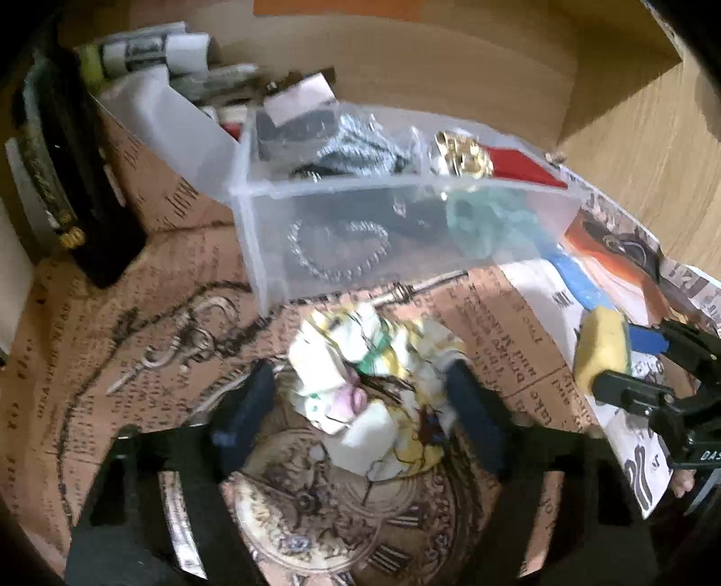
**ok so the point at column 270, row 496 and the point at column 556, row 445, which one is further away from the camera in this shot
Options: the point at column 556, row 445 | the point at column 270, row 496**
the point at column 270, row 496

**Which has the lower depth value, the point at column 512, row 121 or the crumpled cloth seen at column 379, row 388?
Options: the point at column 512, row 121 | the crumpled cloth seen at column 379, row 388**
the crumpled cloth seen at column 379, row 388

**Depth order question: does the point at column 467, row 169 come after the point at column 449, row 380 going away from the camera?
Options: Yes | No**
Yes

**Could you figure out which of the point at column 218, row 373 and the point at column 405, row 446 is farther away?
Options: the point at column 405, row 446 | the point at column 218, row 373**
the point at column 218, row 373

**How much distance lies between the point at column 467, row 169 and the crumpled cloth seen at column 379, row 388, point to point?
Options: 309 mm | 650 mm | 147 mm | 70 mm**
147 mm

